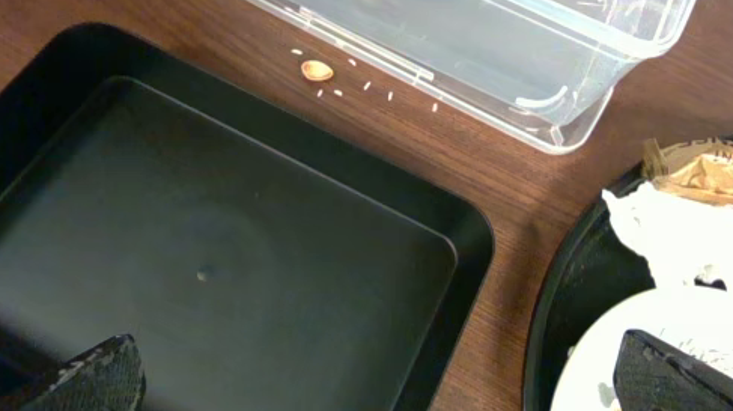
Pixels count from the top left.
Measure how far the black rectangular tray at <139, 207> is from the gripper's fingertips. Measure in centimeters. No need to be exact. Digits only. 23
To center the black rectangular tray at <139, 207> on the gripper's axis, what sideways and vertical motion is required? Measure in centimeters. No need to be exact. left by 14; down by 6
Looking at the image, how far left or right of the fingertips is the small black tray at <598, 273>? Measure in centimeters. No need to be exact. right by 13
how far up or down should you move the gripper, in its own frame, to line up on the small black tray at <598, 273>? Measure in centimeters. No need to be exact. down by 10
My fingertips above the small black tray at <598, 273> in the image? no
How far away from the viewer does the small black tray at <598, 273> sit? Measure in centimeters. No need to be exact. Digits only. 29
